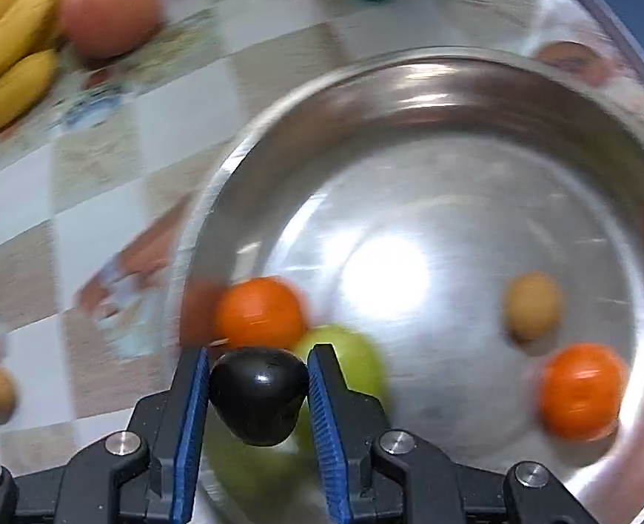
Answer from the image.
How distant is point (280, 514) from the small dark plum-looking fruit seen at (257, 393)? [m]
~0.079m.
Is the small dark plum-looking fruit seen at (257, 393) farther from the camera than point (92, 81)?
No.
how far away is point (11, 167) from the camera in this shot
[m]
~0.263m.
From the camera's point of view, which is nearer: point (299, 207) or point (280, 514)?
Point (280, 514).
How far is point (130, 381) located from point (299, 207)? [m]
~0.118m.
